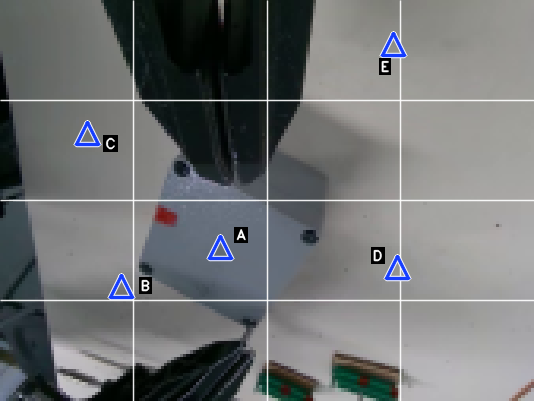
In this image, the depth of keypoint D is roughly twenty centimetres.
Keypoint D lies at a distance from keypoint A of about twelve centimetres.
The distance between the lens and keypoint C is twenty centimetres.
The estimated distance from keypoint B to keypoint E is twenty-six centimetres.
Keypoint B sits twenty-seven centimetres from the camera.
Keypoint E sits fifteen centimetres from the camera.
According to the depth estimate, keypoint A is fifteen centimetres from the camera.
